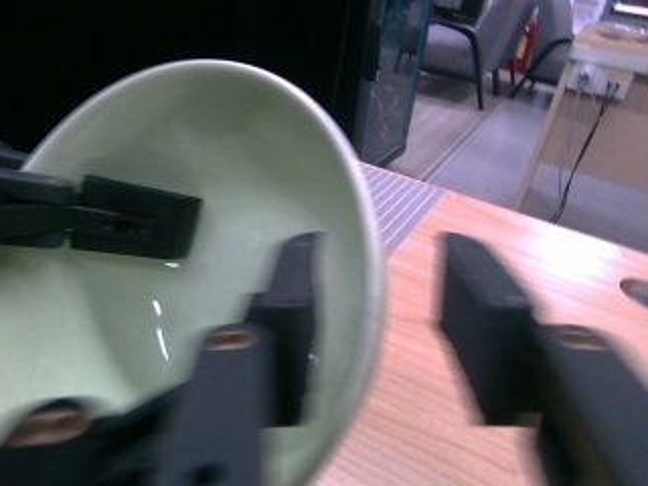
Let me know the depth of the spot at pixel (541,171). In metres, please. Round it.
About 1.66 m.
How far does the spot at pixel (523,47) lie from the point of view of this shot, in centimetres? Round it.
About 376 cm.
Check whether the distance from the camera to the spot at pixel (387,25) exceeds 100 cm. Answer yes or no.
Yes.
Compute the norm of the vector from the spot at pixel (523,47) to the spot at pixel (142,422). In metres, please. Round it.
About 4.45 m.
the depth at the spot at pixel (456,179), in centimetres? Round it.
About 217 cm.
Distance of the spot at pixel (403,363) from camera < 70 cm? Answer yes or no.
Yes.
